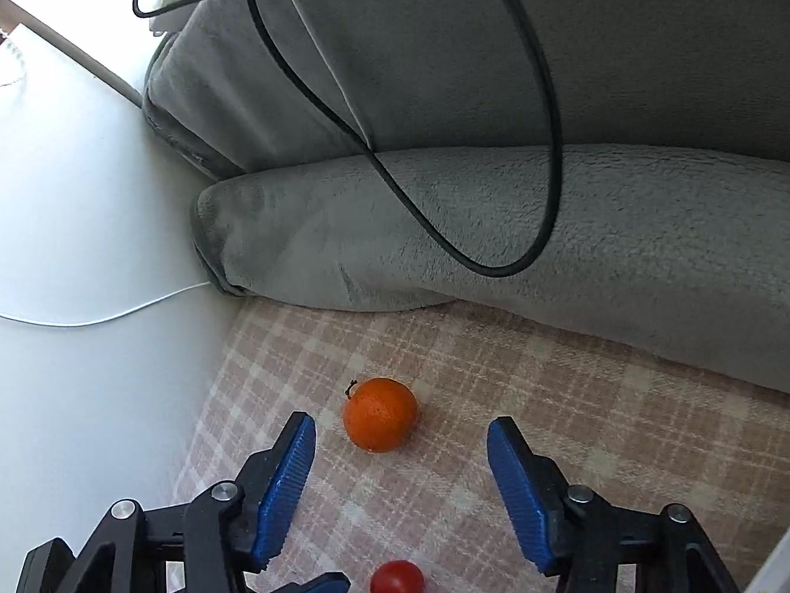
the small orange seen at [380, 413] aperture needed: 3.6 cm
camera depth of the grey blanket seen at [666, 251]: 8.4 cm
